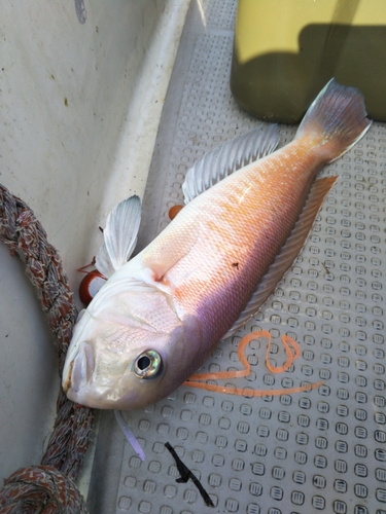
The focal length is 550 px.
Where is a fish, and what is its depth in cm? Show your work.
Location: (204, 258)
Edge pixels: (74, 400), (358, 92)
Apparent size = sqrt((358 - 74)**2 + (400 - 92)**2) = 419 px
Physical size ~ 38.0 cm
Depth = focal length * physical size / apparent size = 550 * 38.0 / 419 = 49.9 cm
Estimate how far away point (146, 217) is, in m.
0.592
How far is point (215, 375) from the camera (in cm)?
50.6
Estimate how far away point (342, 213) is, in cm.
59.5
